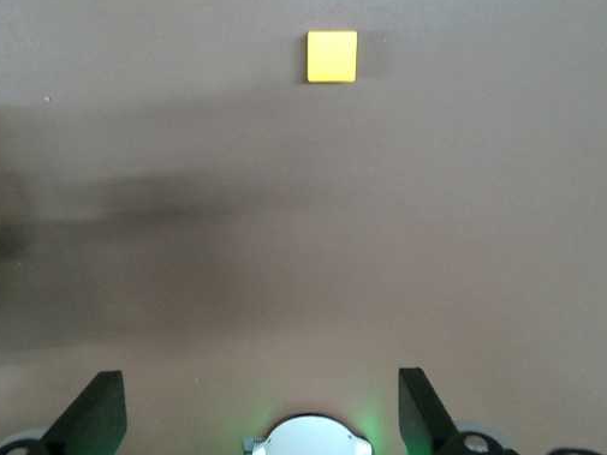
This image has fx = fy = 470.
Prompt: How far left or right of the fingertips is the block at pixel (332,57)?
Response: Estimate: 5.5 cm to the right.

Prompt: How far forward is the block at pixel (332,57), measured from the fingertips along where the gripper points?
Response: Close to 34.4 cm.

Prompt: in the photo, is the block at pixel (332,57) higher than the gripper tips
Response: Yes.

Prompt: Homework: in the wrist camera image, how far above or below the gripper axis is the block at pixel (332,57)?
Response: Roughly 17.8 cm up.

